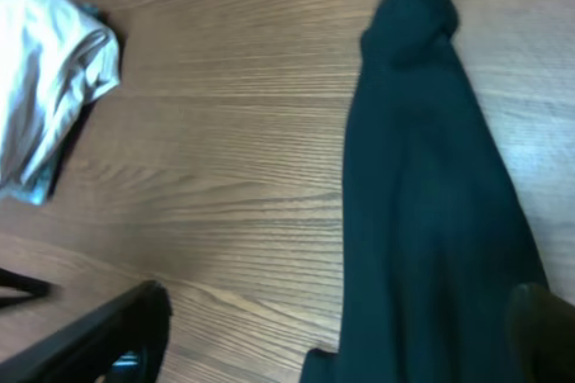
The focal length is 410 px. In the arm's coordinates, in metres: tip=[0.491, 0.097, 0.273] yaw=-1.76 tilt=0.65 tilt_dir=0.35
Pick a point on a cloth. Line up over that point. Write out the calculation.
Cloth: pixel (441, 254)
Spot straight below the gripper: (458, 230)
Error right in the picture ≈ -0.015 m
Error up in the picture ≈ -0.020 m
Picture right, in the arm's axes = (cos(yaw), sin(yaw)) = (cos(-1.76), sin(-1.76)) = (-0.188, -0.982)
Picture up, in the arm's axes = (-sin(yaw), cos(yaw)) = (0.982, -0.188)
Move = error right × picture right + error up × picture up = -0.015 × (-0.188, -0.982) + (-0.020) × (0.982, -0.188) = (-0.017, 0.018) m
Target = tip + move = (0.491, 0.097) + (-0.017, 0.018) = (0.474, 0.115) m
Distance to move = √((-0.017)² + 0.018²) = 0.025 m
Lined up to begin with (within 0.02 m)? 0.025 ≥ 0.02, so no
